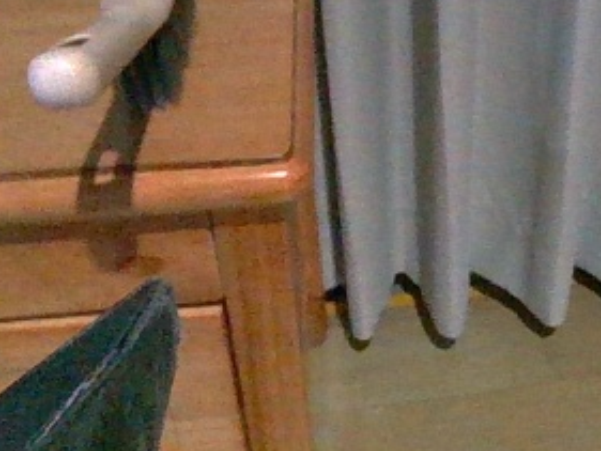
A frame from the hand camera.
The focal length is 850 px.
Prompt: please estimate depth for the spot at pixel <176, 13>
[centimeters] Digits only.
Response: 56.6

Prompt: Check the photo: how much farther is the spot at pixel <456, 375> than the spot at pixel <281, 413>? [centimeters] Digits only.
Response: 51.2

Prompt: How far is the spot at pixel <73, 191> from where the picture was taken? [centimeters] Digits only.
Response: 42.8

Prompt: Please tell me the depth of the spot at pixel <5, 340> as seen from the camera. [centimeters] Digits only.
Response: 50.0

Prompt: Is the spot at pixel <448, 88> more in the foreground than the spot at pixel <512, 411>?
Response: yes

Prompt: Estimate the true distance between the spot at pixel <5, 340> and the spot at pixel <448, 88>. [centimeters] Digits only.
Response: 45.2

